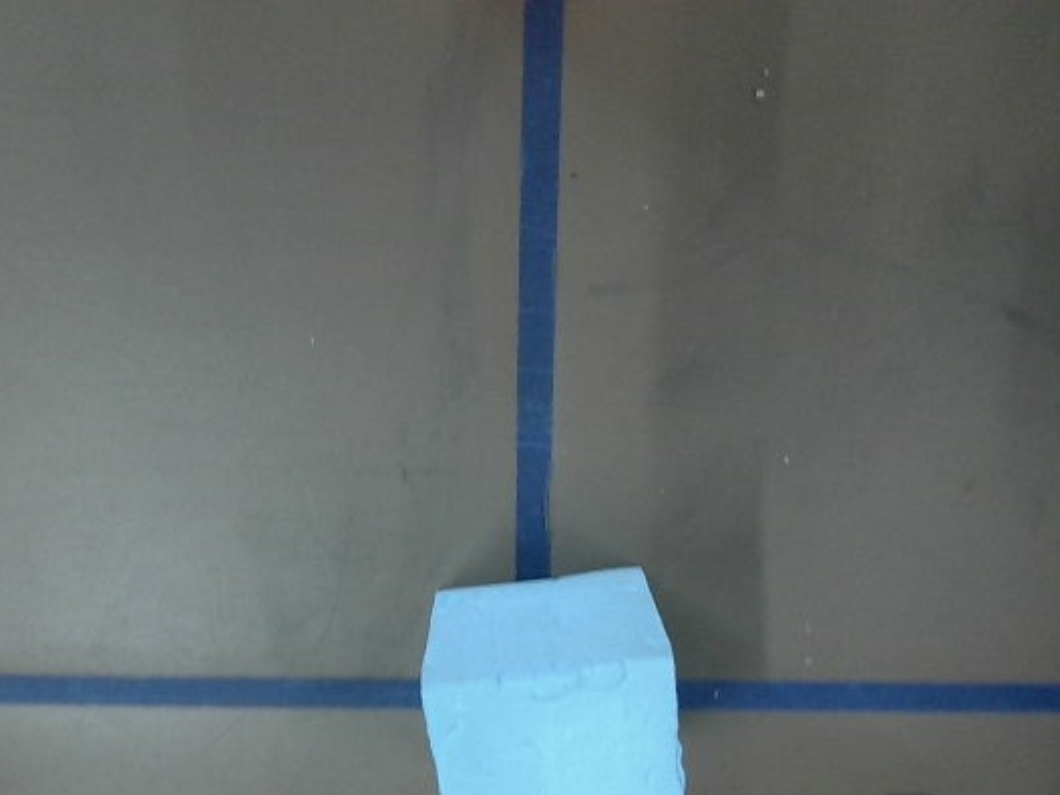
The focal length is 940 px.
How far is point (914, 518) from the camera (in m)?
0.27
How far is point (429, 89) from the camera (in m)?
0.24
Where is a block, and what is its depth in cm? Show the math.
Location: (548, 675)
Endpoints: (432, 750), (676, 720)
Apparent size = sqrt((676 - 432)^2 + (750 - 720)^2) = 246 px
Physical size ≈ 5.8 cm
Depth = focal length * physical size / apparent size = 940 * 5.8 / 246 = 22.2 cm
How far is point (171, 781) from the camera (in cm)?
29.0
